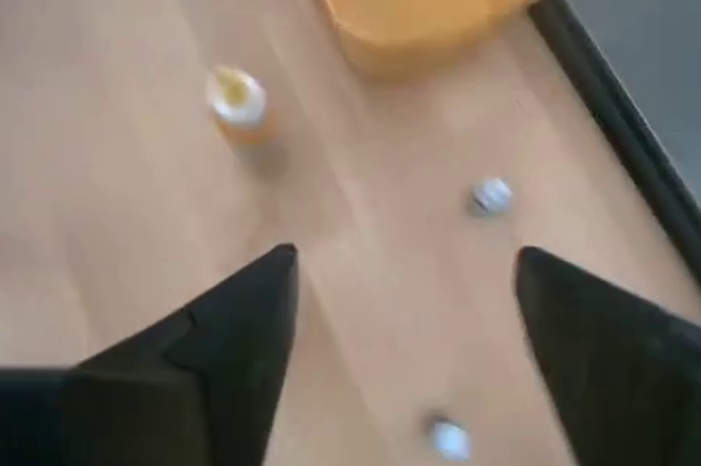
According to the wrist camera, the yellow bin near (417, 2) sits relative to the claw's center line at 0.055 m up.
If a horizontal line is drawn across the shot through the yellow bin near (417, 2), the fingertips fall below it.
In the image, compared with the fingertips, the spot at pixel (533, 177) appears higher.
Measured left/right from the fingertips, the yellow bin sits 0.033 m right.
